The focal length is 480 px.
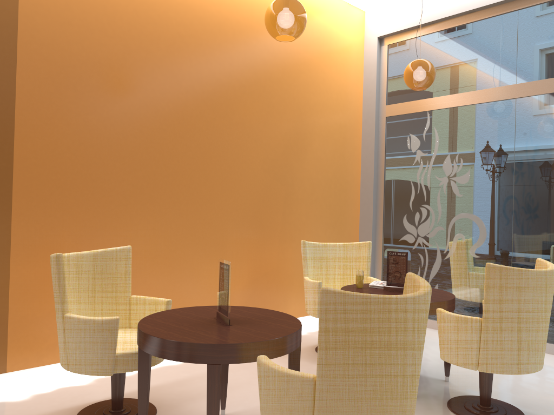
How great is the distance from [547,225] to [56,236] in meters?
4.37

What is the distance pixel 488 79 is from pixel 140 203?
12.4 feet

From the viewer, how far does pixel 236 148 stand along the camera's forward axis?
4732 mm

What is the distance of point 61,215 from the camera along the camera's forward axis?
360cm

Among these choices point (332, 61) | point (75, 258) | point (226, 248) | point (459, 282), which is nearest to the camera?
point (75, 258)

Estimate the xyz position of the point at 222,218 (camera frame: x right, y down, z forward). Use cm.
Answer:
(-52, 10, 463)

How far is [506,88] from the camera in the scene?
4914mm

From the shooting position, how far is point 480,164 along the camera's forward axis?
5100 millimetres

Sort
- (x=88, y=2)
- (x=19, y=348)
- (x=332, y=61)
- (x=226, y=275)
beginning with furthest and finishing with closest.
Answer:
(x=332, y=61)
(x=88, y=2)
(x=19, y=348)
(x=226, y=275)

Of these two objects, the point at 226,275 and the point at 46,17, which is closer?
the point at 226,275

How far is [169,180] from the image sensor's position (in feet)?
13.9

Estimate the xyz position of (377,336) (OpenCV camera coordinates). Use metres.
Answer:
(0.37, 0.47, 1.75)

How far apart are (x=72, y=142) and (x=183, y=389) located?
6.61 ft

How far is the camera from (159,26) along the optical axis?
414cm

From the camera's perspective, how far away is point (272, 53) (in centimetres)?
505

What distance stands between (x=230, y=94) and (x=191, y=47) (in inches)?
22.5

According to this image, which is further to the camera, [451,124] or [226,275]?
[451,124]

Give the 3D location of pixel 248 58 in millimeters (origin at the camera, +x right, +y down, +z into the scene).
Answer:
(-286, -1504, 4825)

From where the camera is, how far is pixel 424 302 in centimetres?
189

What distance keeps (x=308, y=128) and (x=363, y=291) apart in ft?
7.60

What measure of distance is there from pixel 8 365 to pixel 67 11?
2616mm

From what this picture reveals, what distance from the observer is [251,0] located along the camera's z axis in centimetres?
484

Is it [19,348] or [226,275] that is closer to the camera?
[226,275]
